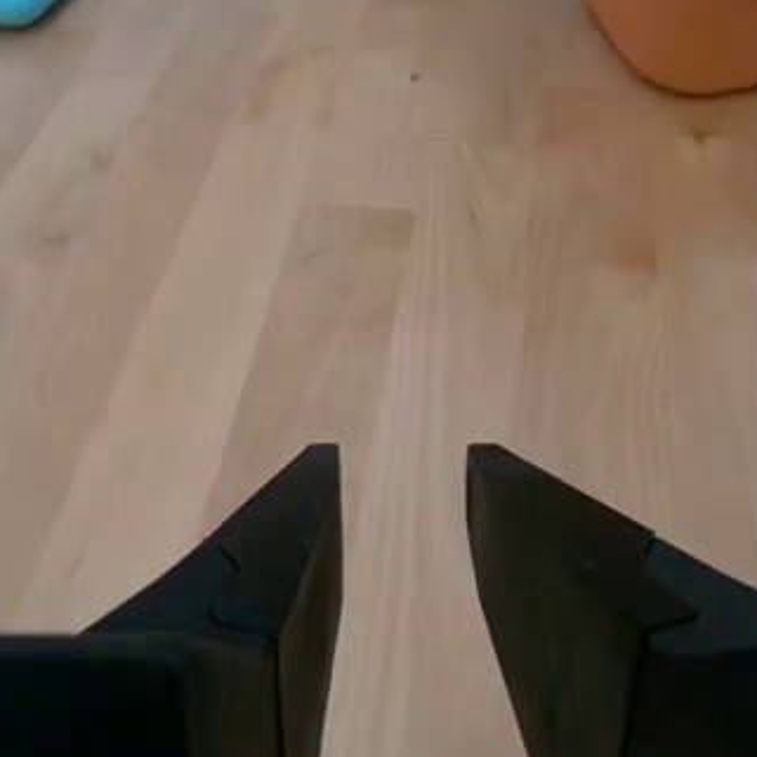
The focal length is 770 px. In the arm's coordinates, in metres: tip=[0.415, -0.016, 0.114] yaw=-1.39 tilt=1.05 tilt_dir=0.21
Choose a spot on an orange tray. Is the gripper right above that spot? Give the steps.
Orange tray: pixel (741, 1)
Going straight down, the gripper lands at: (410, 711)
Error right in the picture ≈ 0.143 m
Error up in the picture ≈ 0.235 m
Picture right, in the arm's axes = (cos(yaw), sin(yaw)) = (cos(-1.39), sin(-1.39)) = (0.180, -0.984)
Picture up, in the arm's axes = (-sin(yaw), cos(yaw)) = (0.984, 0.180)
Move = error right * picture right + error up * picture up = 0.143 * (0.180, -0.984) + 0.235 * (0.984, 0.180) = (0.257, -0.098) m
Target = tip + move = (0.415, -0.016) + (0.257, -0.098) = (0.672, -0.114) m
Distance to move = sqrt(0.257^2 + (-0.098)^2) = 0.275 m
Lined up (within 0.02 m)? 0.275 >= 0.02, so no
